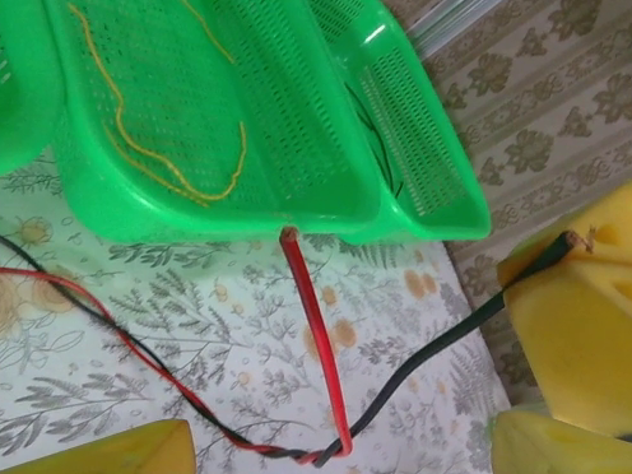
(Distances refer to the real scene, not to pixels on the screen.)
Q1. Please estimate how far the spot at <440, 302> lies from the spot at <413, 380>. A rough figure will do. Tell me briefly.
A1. Approximately 16 cm.

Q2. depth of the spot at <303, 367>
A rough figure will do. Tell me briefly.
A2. Roughly 41 cm.

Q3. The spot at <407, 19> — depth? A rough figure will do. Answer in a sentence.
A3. The camera is 80 cm from the spot at <407, 19>.

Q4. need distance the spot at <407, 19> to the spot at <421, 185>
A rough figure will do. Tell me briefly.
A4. Just about 30 cm.

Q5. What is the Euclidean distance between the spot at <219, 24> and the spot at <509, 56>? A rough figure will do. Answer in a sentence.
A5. They're about 45 cm apart.

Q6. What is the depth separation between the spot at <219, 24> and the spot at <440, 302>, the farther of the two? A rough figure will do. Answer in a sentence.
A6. My estimate is 12 cm.

